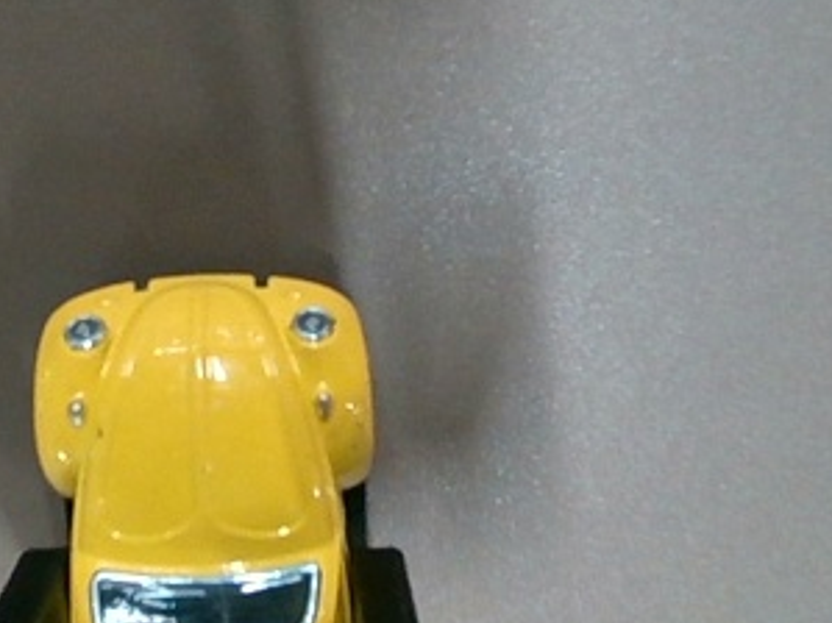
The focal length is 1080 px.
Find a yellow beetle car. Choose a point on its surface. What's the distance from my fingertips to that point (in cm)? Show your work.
Where the fingertips would meet: at (214, 599), depth ≈ 16.4 cm
Yellow beetle car: at (201, 399), depth ≈ 13.3 cm
Ahead = object depth − fingertip depth = 13.3 − 16.4 = -3.1 cm
Right of the fingertips ≈ 0.0 cm
Down from the fingertips ≈ -3.6 cm
Distance = √(ahead² + right² + down²) = √((-3.1)² + 0.0² + (-3.6)²) = 4.8 cm
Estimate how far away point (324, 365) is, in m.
0.141
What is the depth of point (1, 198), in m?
0.158
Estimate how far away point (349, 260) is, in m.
0.160
